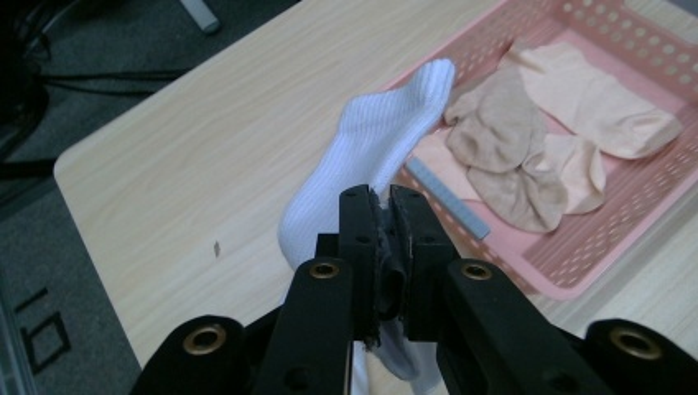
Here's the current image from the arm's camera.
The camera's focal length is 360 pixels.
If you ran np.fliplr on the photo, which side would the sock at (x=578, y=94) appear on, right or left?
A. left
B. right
A.
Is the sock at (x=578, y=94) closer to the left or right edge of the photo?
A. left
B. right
B.
